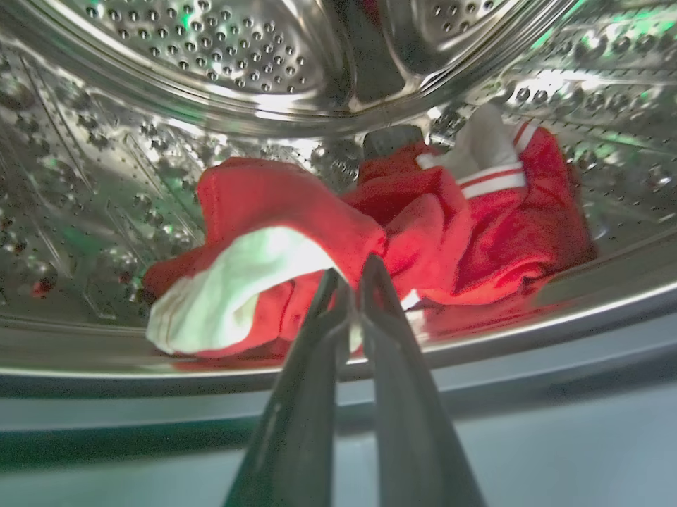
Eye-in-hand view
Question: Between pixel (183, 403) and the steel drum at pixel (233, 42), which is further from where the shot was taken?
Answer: steel drum at pixel (233, 42)

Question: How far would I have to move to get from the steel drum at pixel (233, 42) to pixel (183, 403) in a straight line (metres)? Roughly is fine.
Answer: 0.34

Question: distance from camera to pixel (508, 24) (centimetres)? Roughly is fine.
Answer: 33

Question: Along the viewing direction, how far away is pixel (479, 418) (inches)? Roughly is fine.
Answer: 6

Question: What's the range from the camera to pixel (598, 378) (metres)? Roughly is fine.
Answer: 0.14

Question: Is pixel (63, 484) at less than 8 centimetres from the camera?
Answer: No

